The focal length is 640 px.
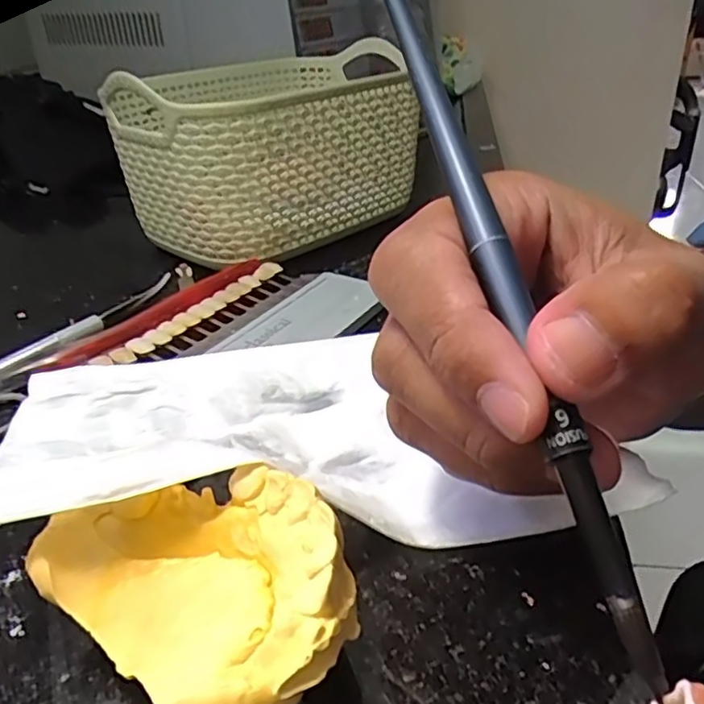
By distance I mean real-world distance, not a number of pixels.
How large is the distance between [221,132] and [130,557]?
0.643 feet

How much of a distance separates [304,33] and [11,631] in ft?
1.795

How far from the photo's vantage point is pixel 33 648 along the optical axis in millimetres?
147

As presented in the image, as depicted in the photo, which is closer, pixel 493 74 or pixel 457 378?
pixel 457 378

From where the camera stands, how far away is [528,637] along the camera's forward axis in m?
0.144

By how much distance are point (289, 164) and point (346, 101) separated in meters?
0.045

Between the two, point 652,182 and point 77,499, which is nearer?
point 77,499

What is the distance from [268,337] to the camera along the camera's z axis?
254 millimetres

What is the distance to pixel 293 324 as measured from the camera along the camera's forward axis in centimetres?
26.5

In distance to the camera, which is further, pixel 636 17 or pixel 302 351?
pixel 636 17

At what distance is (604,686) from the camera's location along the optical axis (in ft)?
0.438

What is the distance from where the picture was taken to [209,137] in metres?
0.279

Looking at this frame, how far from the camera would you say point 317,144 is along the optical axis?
0.310 metres

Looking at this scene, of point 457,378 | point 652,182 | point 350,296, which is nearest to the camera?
point 457,378

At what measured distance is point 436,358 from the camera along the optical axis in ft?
0.396

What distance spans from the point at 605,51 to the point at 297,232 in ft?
2.953

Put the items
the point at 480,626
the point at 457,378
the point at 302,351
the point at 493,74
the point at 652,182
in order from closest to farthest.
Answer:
1. the point at 457,378
2. the point at 480,626
3. the point at 302,351
4. the point at 493,74
5. the point at 652,182

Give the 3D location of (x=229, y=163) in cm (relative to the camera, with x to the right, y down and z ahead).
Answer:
(-5.5, -8.5, 28.7)

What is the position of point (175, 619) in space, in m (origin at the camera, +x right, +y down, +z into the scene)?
(-0.037, 0.057, 0.134)

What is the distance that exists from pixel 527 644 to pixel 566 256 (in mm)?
90

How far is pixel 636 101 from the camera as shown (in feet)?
3.487

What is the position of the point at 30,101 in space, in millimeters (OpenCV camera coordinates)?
(-264, -205, 521)
